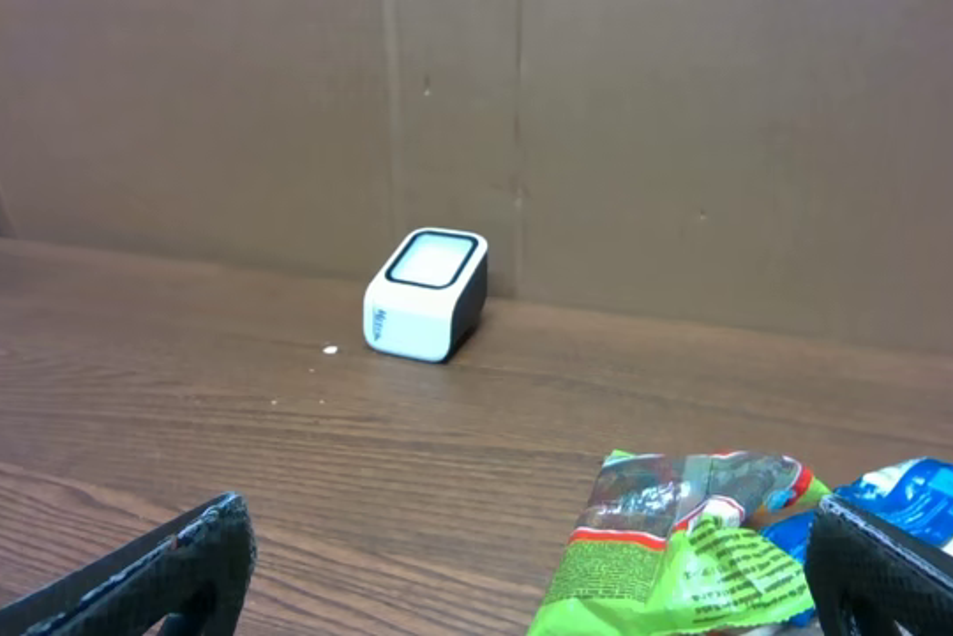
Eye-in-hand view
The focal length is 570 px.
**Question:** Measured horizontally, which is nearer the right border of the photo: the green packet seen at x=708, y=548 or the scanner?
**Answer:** the green packet

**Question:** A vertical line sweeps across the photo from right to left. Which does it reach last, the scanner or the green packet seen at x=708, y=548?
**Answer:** the scanner

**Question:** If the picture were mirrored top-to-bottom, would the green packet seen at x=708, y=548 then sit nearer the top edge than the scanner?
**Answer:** yes

